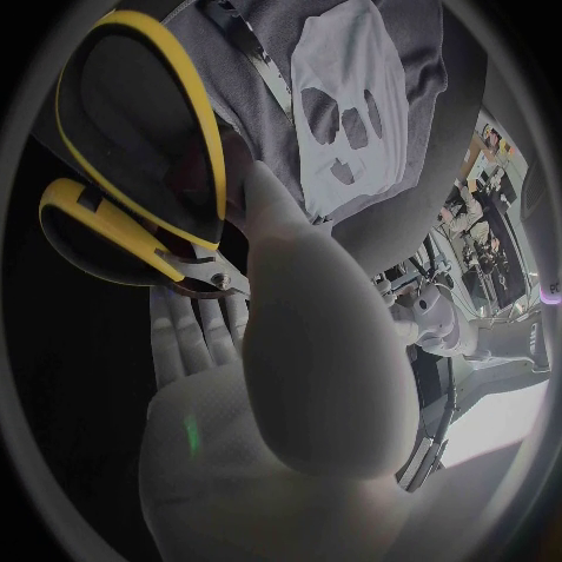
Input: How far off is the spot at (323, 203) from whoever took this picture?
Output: 23.0 cm
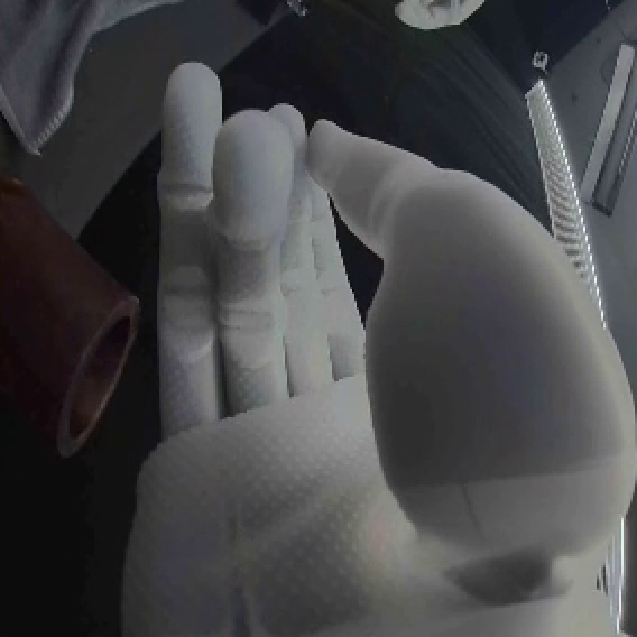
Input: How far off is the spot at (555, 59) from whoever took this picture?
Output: 170.5 cm
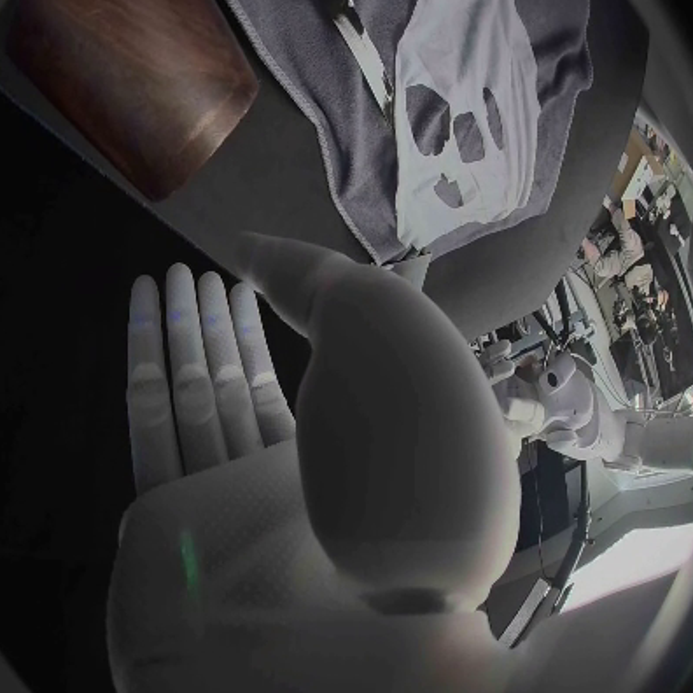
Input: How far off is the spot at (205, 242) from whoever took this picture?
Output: 20.9 cm
